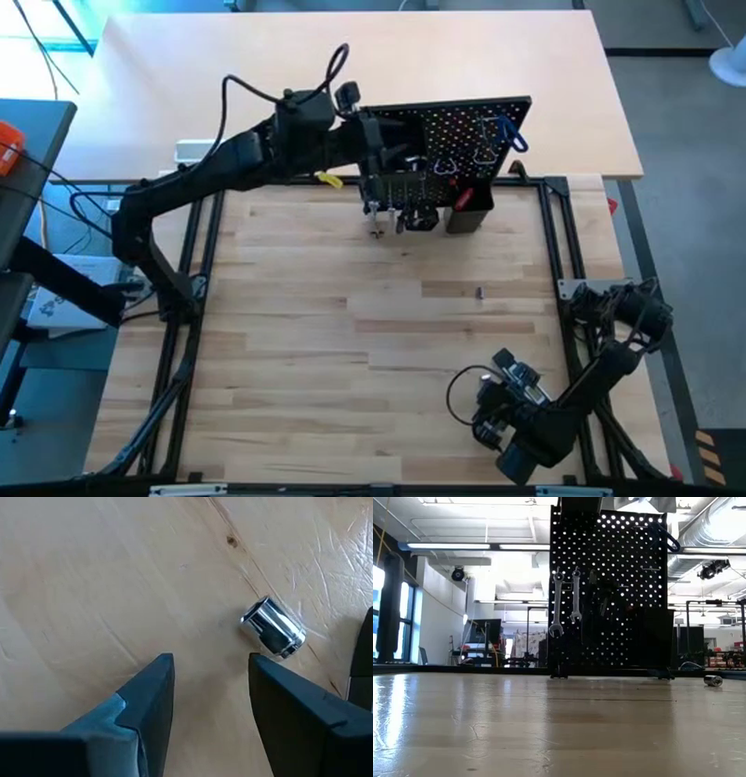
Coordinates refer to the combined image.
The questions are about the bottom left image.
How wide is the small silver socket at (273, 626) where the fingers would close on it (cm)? about 1.5 centimetres
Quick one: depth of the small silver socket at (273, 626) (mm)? about 114 millimetres
